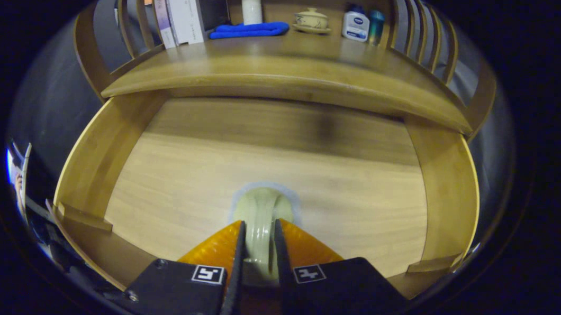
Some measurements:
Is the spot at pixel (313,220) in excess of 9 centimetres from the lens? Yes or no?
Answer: Yes
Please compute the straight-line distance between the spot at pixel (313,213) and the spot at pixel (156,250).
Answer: 20.1 centimetres
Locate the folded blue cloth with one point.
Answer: (250,29)
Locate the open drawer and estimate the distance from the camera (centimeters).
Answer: (268,173), 20.8 centimetres
